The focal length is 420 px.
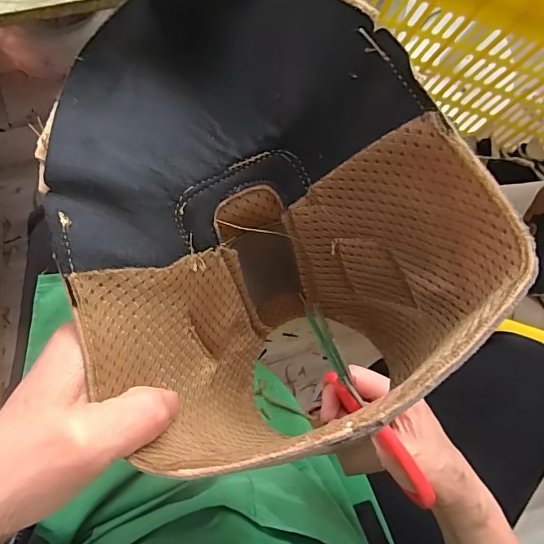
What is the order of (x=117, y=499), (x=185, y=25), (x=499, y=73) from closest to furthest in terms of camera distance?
(x=185, y=25), (x=117, y=499), (x=499, y=73)

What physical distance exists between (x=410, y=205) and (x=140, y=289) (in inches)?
4.99

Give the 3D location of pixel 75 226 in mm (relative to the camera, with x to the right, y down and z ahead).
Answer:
(-85, -19, 171)

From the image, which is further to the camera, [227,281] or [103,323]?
[227,281]

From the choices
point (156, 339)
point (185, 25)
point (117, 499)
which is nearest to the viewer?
point (156, 339)

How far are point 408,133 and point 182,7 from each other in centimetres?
12.6

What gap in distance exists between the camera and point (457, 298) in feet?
0.665

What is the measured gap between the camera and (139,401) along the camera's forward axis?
0.158 meters

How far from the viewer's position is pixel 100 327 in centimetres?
16.6

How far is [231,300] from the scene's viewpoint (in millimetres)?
226

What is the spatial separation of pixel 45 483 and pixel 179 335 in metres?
0.086

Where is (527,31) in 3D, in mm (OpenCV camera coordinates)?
(403, -385, 752)

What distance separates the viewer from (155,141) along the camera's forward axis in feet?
0.671

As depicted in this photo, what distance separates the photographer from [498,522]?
30.9cm

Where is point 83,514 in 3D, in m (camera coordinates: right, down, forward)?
(-0.149, 0.190, 0.305)

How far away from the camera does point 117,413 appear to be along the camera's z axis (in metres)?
0.151

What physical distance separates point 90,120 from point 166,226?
0.060m

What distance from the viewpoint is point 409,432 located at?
0.309 meters

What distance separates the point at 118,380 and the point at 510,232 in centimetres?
16.9

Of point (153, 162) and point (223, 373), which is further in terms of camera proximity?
point (223, 373)

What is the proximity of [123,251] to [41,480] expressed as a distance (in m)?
0.095

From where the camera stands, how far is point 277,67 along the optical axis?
0.208 meters

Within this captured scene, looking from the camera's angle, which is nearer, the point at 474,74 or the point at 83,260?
the point at 83,260
